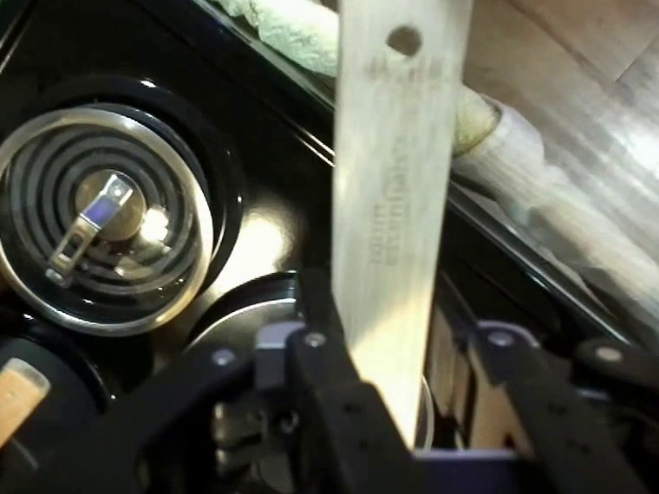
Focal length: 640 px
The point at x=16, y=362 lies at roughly 30.6 centimetres from the camera.
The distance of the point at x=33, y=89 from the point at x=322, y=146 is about 21.1 centimetres.
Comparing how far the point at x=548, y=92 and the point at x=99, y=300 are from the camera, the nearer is the point at x=99, y=300.
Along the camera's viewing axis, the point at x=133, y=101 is 44.1 centimetres out.
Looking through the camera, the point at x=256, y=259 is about 48.0 centimetres away.
